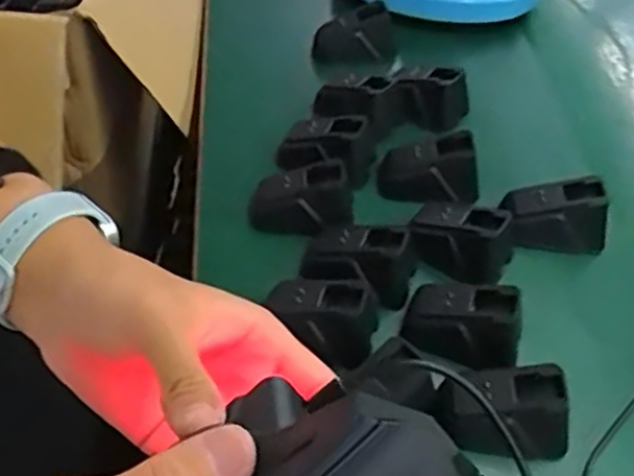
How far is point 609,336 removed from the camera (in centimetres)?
48.0

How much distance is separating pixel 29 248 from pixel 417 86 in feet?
1.144

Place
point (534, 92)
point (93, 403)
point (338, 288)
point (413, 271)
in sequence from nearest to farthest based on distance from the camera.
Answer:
point (93, 403) < point (338, 288) < point (413, 271) < point (534, 92)

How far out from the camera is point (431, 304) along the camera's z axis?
0.440 meters

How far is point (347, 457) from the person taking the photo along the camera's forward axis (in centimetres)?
19.2

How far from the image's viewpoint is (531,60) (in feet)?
2.264

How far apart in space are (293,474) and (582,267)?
368 mm

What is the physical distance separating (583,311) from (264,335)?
0.907 ft

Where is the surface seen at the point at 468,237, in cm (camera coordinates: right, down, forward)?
(9.6, 0.0, 46.4)

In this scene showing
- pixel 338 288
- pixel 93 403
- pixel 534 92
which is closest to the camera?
pixel 93 403

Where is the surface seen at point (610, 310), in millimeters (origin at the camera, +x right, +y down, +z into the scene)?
(197, 49, 495)

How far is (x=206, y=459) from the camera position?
0.207 m

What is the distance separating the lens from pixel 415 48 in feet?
2.189

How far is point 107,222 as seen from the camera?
35.3 centimetres

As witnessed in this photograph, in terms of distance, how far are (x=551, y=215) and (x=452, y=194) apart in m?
0.068

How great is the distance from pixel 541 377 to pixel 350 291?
4.50 inches

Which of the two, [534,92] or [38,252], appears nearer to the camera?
[38,252]

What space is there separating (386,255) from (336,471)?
25.6cm

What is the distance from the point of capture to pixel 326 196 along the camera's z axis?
1.589 feet

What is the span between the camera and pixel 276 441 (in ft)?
0.694

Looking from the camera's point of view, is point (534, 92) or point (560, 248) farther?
point (534, 92)

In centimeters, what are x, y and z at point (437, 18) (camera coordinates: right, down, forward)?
(11.0, -20.2, 67.3)
